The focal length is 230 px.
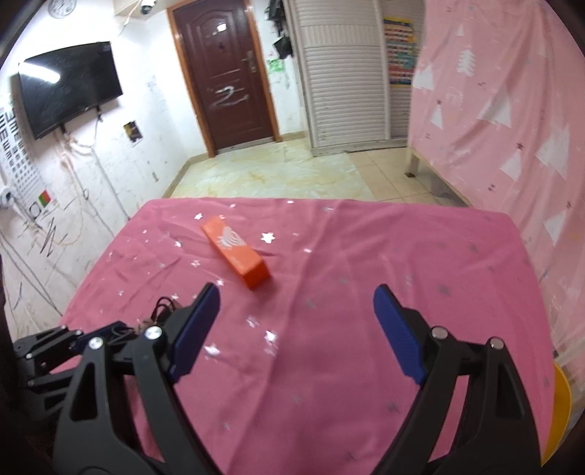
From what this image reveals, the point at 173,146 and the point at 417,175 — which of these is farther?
the point at 173,146

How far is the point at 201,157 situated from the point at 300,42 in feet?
6.02

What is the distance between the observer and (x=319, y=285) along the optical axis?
183mm

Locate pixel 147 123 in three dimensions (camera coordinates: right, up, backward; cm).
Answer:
(-145.2, 104.2, -165.0)

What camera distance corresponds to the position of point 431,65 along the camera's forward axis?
0.92 m

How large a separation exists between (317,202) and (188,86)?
2.61m

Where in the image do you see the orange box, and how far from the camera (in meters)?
[238,251], 0.194 meters

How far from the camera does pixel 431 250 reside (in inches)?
7.34

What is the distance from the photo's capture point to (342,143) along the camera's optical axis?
1.99 meters

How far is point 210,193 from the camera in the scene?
6.212 ft

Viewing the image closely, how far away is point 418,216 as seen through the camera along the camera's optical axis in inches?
8.60

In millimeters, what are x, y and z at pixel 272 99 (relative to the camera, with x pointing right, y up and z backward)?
(-268, 1440, -2164)

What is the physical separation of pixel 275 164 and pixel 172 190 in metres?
1.12

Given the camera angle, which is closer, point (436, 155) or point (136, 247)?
point (136, 247)

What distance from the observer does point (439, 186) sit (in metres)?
1.35

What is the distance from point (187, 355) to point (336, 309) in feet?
0.40

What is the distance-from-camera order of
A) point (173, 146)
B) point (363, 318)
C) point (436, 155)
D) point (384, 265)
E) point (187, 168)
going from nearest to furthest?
point (363, 318) < point (384, 265) < point (436, 155) < point (173, 146) < point (187, 168)

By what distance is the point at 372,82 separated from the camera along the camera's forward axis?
1572mm
